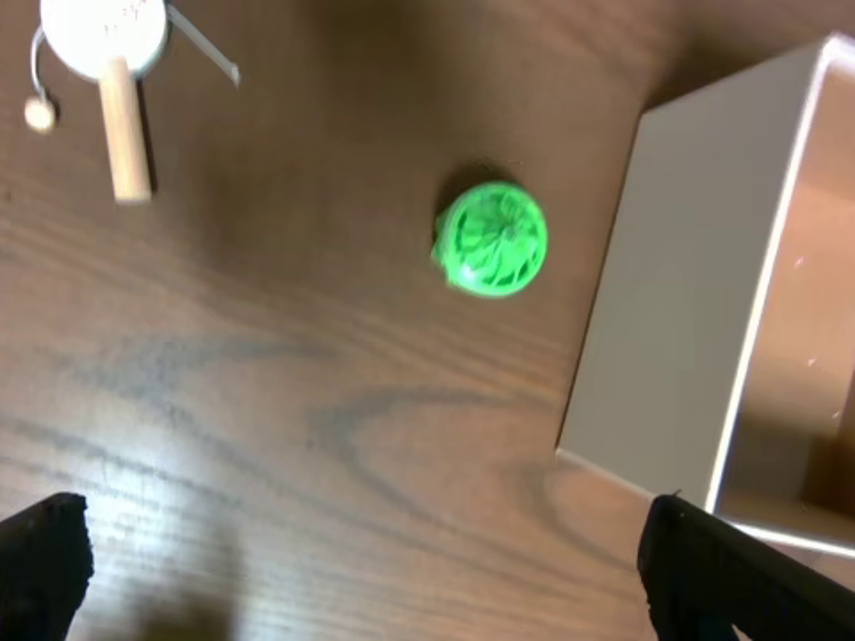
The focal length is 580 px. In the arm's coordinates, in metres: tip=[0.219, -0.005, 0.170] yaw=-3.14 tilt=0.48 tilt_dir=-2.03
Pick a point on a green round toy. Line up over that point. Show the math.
Green round toy: pixel (488, 251)
Going straight down, the gripper lands at: (266, 380)
Offset right in the image ≈ 0.098 m
Offset up in the image ≈ 0.062 m
Image right, in the arm's axes = (cos(yaw), sin(yaw)) = (cos(-3.14), sin(-3.14)) = (-1.000, -0.002)
Image up, in the arm's axes = (-sin(yaw), cos(yaw)) = (0.002, -1.000)
Move = offset right × image right + offset up × image up = 0.098 × (-1.000, -0.002) + 0.062 × (0.002, -1.000) = (-0.098, -0.062) m
Target = tip + move = (0.219, -0.005) + (-0.098, -0.062) = (0.121, -0.067) m
Length of the move = √((-0.098)² + (-0.062)²) = 0.116 m
Lined up already (within 0.02 m)? 0.116 ≥ 0.02, so no
